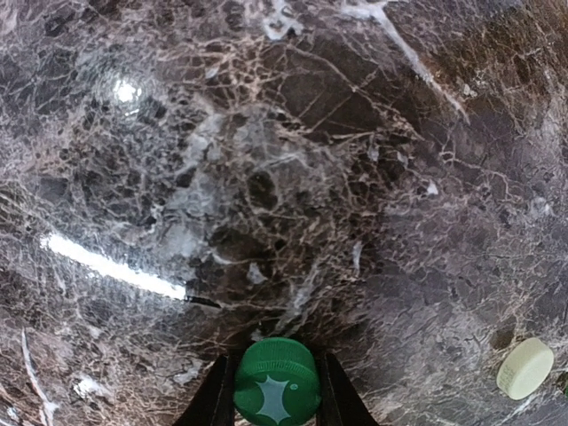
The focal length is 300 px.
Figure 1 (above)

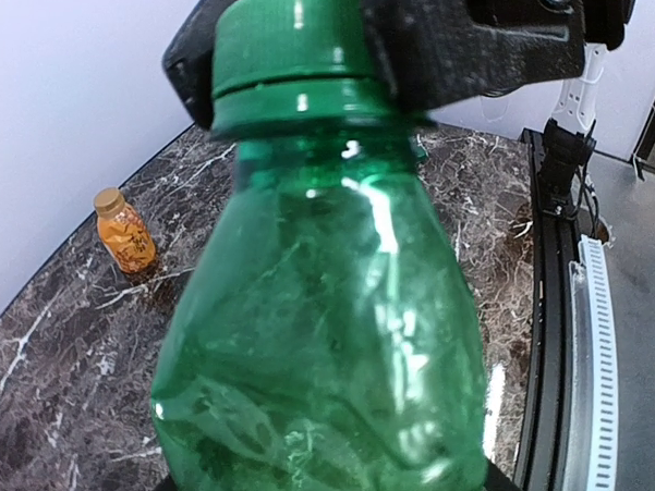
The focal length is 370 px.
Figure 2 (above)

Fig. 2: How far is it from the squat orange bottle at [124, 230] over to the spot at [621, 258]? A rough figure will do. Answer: approx. 73 centimeters
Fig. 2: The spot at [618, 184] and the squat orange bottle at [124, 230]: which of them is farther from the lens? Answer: the spot at [618, 184]
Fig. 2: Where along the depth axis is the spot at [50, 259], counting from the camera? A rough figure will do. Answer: approx. 52 centimeters
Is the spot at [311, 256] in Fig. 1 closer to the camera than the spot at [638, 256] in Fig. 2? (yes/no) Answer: yes
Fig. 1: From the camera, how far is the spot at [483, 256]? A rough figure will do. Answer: approx. 9 centimeters
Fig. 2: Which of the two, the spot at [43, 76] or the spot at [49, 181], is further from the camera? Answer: the spot at [49, 181]
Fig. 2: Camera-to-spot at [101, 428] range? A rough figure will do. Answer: approx. 32 centimeters
